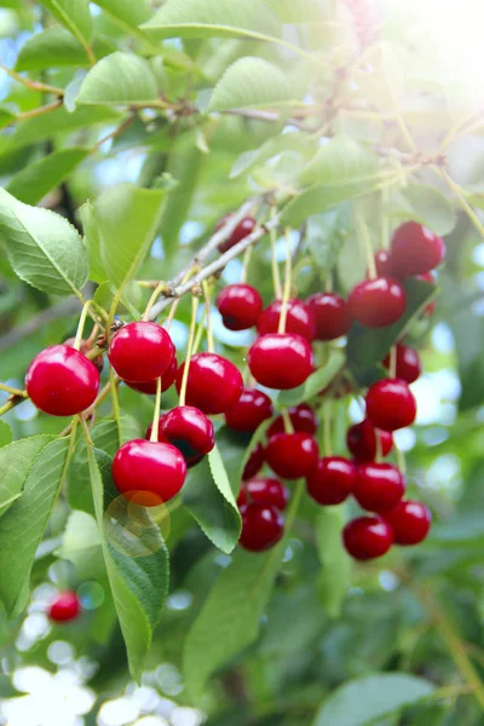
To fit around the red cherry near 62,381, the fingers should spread nineteen millimetres.
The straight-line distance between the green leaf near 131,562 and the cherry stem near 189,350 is sixty-seven millimetres.
